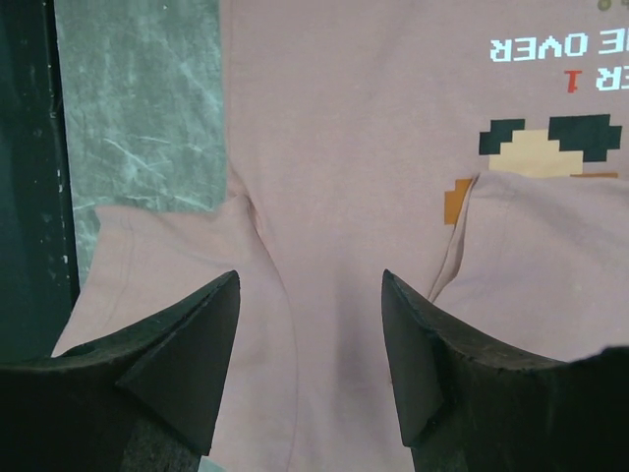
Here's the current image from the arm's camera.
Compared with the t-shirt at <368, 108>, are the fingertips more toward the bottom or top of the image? bottom
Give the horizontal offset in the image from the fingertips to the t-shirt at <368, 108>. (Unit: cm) 3.3 right
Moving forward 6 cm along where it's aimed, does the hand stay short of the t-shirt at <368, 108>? yes
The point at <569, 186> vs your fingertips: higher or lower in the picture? higher
